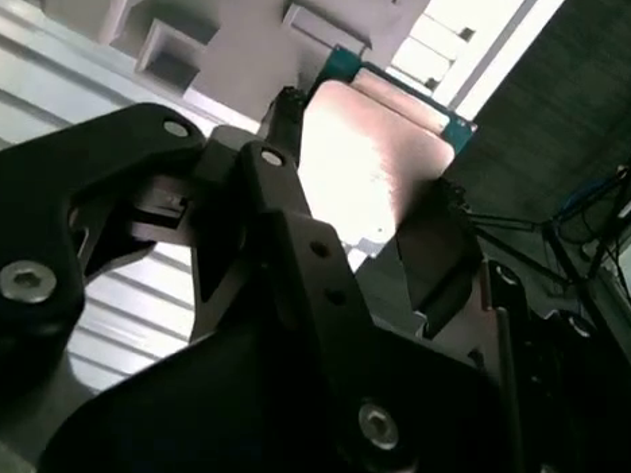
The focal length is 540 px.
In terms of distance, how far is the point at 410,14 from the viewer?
0.33 m

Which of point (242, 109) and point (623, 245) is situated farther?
point (623, 245)

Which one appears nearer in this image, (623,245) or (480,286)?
(480,286)

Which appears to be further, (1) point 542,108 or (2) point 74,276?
(1) point 542,108

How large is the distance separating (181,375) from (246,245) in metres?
0.03

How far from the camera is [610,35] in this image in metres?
1.13

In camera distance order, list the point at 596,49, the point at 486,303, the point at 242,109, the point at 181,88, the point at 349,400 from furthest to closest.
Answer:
the point at 596,49 > the point at 242,109 > the point at 181,88 > the point at 486,303 > the point at 349,400

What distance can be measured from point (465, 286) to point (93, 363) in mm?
501

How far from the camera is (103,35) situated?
0.21 meters

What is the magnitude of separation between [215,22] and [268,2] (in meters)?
0.04

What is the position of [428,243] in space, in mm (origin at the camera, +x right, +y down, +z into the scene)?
(30, 2, 143)

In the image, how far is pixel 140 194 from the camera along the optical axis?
0.10 m

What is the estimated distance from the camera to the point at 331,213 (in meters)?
0.15

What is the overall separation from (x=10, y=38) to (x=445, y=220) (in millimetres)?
348

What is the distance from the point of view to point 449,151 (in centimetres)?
14.2

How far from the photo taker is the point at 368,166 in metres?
0.14

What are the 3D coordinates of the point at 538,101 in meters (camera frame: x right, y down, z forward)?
(0.525, -0.316, 1.226)

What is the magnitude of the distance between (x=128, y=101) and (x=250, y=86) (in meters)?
0.09

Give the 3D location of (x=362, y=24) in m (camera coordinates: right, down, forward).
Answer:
(0.029, -0.132, 0.326)

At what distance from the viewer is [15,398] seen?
0.06 m

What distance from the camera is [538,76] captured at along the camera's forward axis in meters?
1.19

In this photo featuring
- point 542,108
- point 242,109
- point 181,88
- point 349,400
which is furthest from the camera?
point 542,108

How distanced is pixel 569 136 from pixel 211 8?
1170 millimetres
